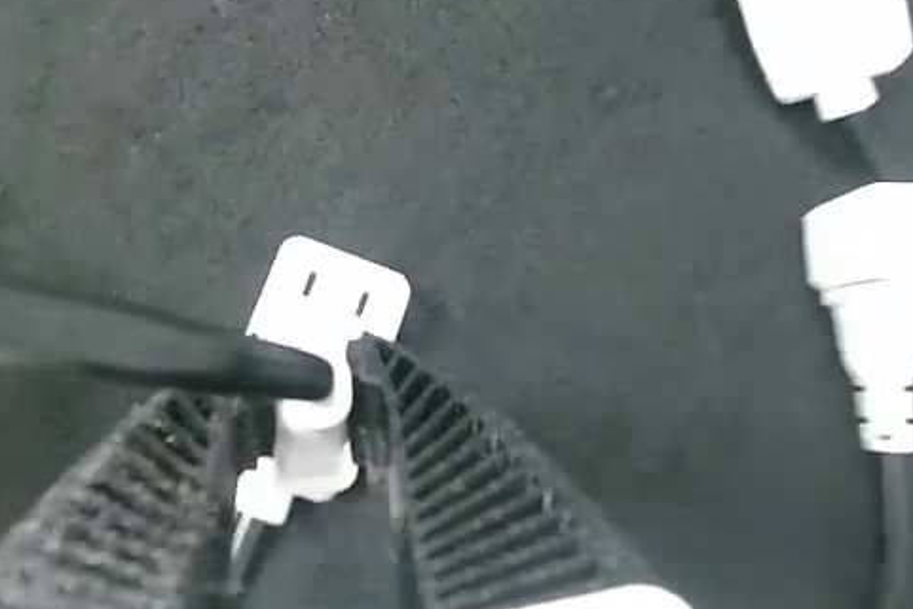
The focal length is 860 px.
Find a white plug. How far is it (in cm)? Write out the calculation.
Pixel: (889, 245)
Opposite edges: (899, 183), (899, 452)
Size in the image = 452 - 183 = 269 px
Actual size ~ 5.9 cm
Depth = focal length * actual size / size in the image = 860 * 5.9 / 269 = 18.9 cm
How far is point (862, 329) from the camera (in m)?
0.193
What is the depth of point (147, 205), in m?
0.206
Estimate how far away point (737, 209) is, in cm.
21.2
